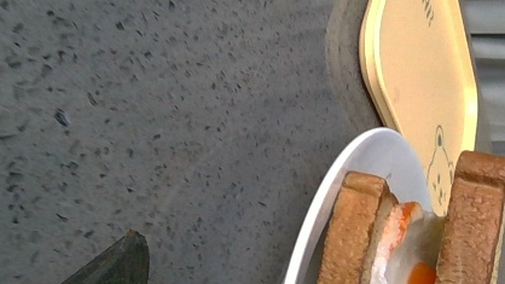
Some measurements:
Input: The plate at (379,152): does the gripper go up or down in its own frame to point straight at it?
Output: down
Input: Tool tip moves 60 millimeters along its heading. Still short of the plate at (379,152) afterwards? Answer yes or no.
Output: yes
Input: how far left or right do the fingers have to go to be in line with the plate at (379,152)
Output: right 29 millimeters
